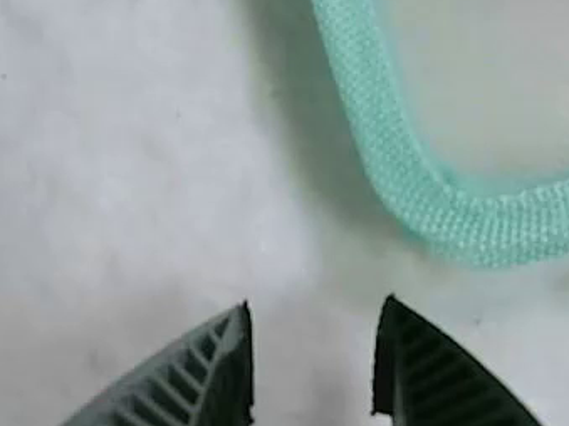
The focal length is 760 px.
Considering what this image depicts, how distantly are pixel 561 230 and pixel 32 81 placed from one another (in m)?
0.11

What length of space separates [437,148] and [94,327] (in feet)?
0.25

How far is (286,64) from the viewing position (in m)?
0.15

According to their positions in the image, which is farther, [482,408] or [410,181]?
[410,181]

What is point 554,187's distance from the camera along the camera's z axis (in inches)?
5.32

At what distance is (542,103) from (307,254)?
0.05m

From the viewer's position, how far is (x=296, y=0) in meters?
0.15

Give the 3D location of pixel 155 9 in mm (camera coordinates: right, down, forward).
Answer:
(-27, -43, 158)

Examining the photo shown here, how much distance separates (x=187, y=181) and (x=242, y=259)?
19 millimetres

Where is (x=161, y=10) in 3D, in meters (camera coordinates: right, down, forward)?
(-0.026, -0.042, 0.158)

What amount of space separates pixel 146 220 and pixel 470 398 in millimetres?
76

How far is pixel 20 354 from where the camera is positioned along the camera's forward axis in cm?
15.3

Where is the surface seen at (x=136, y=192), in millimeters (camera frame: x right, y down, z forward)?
(-30, -4, 153)

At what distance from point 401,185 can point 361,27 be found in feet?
0.10

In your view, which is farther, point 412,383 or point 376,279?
point 376,279

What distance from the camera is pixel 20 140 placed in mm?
159

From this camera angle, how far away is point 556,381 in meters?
0.13

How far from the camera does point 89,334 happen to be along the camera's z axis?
0.15 metres

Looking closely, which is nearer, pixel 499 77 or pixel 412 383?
pixel 412 383

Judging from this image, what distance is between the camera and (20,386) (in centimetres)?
15.2

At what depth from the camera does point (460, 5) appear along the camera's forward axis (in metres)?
0.15
